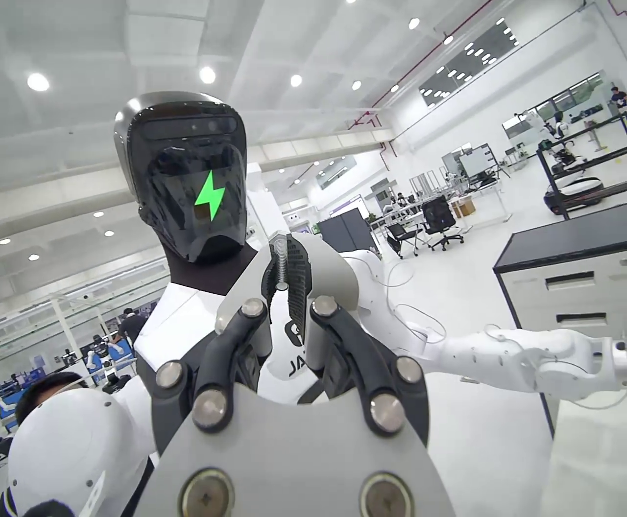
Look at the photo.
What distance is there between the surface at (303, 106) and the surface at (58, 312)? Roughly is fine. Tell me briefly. About 629 cm, straight-line.
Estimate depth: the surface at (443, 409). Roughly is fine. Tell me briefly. It's 122 cm away.
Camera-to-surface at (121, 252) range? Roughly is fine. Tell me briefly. Estimated at 489 cm.
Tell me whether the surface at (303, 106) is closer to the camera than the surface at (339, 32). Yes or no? No.
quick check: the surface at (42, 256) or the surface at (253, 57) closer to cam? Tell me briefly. The closer one is the surface at (253, 57).
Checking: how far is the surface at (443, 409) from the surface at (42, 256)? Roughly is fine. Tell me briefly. Looks like 661 cm.
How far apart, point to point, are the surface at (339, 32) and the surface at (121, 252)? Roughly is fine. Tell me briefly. approx 576 cm
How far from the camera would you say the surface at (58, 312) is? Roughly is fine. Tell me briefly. Approximately 429 cm.
